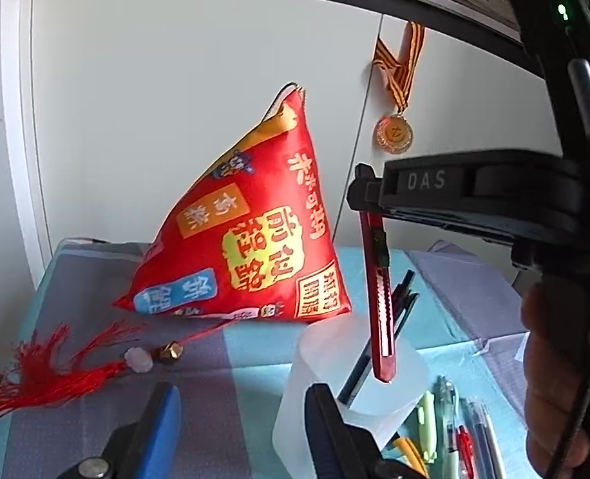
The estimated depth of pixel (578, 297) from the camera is 10.3 cm.
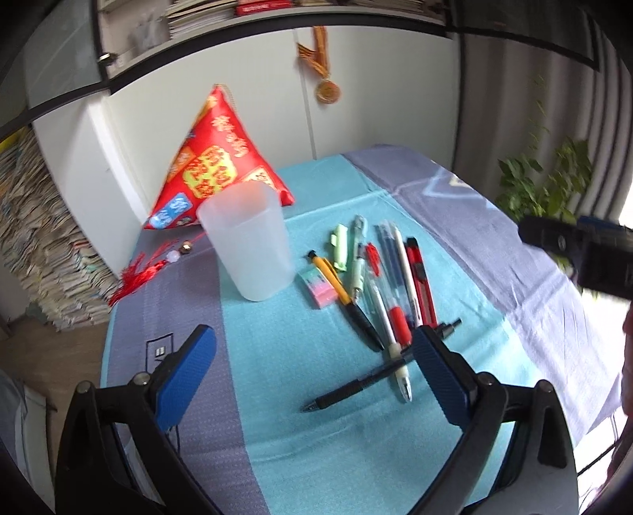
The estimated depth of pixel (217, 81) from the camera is 43.5 cm.
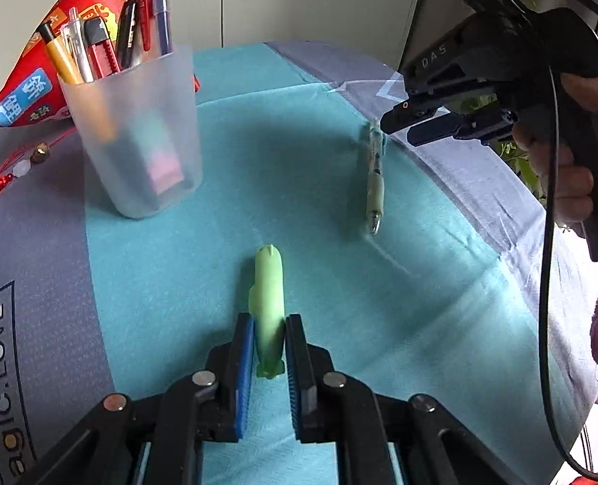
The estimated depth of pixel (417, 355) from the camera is 13.4 cm.
